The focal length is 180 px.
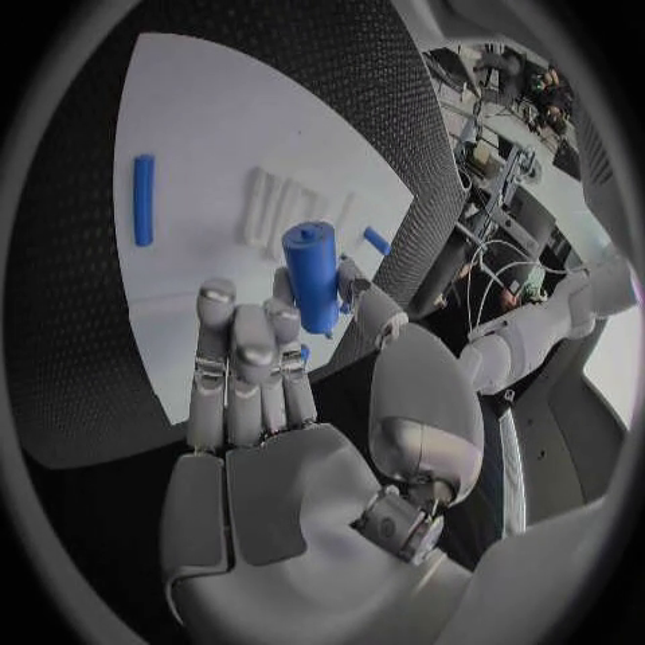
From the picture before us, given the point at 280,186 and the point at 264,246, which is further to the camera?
the point at 264,246

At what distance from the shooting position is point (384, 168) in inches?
7.73

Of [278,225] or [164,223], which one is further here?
[278,225]

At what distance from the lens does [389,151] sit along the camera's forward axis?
18.6 centimetres

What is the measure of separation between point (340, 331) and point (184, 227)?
343 millimetres

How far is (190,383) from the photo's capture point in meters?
0.213

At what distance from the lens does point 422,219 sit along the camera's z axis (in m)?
0.340

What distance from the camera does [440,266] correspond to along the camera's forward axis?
1.060 m

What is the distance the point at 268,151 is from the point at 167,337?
181mm

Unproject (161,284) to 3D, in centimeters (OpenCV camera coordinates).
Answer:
(-14.1, -2.7, 12.6)

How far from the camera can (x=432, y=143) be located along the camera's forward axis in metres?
0.211

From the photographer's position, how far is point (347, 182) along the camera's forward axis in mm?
181

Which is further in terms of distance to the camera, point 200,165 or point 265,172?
point 265,172

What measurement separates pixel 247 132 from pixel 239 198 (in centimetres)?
4.5

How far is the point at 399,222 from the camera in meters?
0.293

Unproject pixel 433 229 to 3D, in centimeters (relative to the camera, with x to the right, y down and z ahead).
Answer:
(31.3, -20.0, 40.4)

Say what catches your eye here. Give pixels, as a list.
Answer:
- blue rod (143, 200)

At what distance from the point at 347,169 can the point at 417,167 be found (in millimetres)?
162
